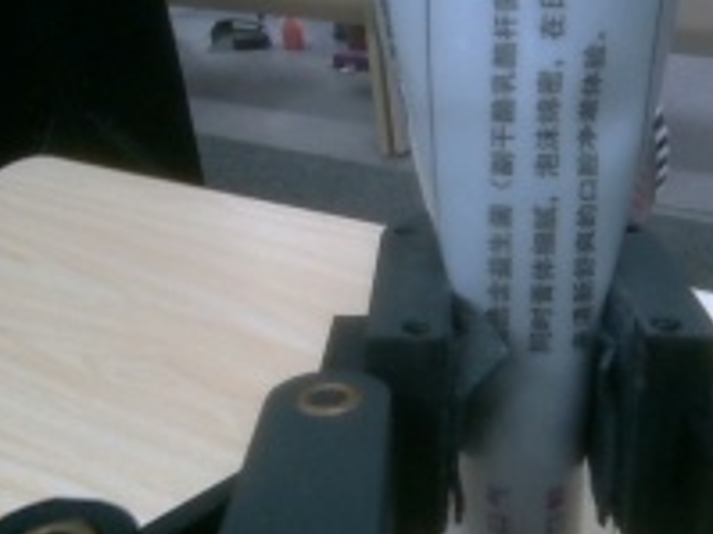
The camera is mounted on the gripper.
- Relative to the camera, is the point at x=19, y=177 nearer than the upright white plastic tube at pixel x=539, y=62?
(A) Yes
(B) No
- (B)
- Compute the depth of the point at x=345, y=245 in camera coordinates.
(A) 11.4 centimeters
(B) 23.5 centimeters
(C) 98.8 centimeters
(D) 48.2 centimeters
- (D)
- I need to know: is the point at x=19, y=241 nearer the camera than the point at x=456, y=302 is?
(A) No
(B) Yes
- (A)
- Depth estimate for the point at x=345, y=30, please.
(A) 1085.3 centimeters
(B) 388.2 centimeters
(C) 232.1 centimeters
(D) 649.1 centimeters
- (C)
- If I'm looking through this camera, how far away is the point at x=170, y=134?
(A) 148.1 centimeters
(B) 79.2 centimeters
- (A)
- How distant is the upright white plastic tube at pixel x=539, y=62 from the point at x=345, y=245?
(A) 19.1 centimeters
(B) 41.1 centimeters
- (B)
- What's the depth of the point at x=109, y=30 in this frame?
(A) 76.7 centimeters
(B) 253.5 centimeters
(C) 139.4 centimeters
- (C)
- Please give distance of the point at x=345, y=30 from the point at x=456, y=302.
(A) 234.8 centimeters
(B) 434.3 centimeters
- (A)
